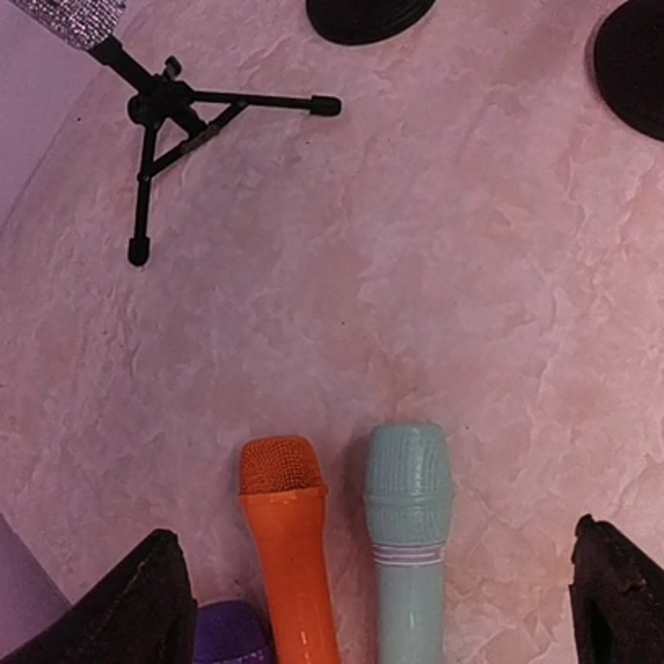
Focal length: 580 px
In the camera image, which way does the gripper travel when it goes straight from the orange plastic microphone located at (283, 485) over to the mint-green plastic microphone located at (410, 493): right or left? -> Right
Mirror the photo across its vertical centre line. From the mint-green plastic microphone located at (410, 493), which way is the orange plastic microphone located at (283, 485) now, left or right? -> Right
